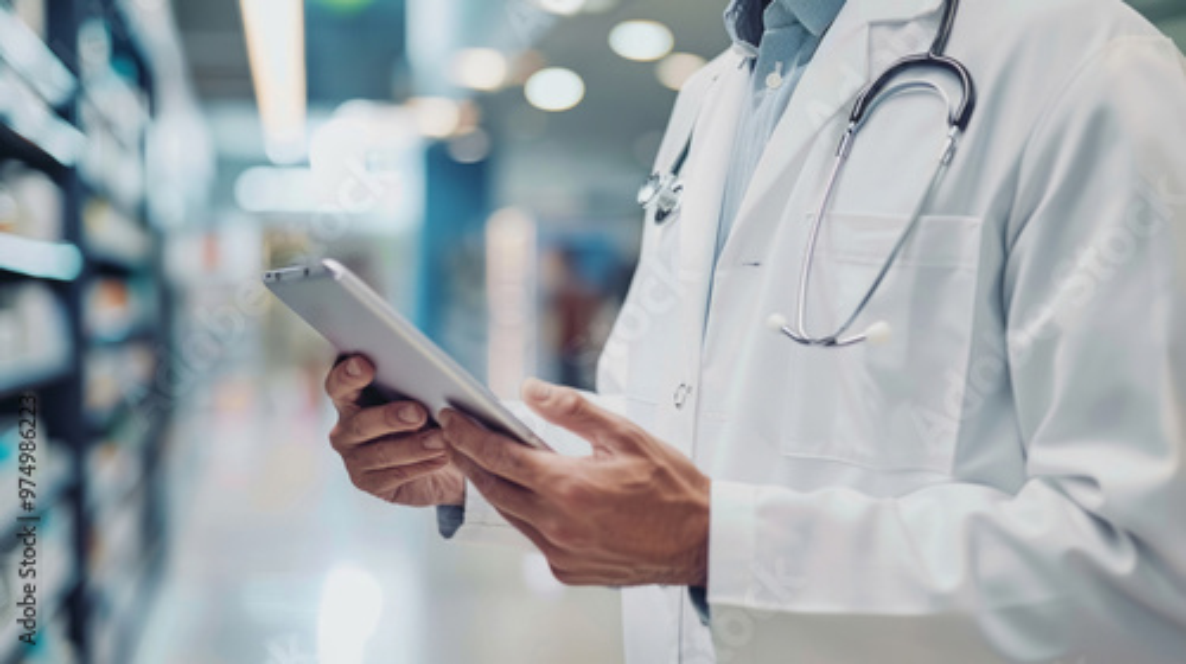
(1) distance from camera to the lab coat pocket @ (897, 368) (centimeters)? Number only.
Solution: 72.4
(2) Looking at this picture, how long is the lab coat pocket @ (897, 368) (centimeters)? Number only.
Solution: 16.8
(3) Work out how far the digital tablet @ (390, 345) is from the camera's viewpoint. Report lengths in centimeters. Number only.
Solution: 65.9
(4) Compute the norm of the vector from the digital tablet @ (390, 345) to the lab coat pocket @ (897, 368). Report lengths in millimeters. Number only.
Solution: 324
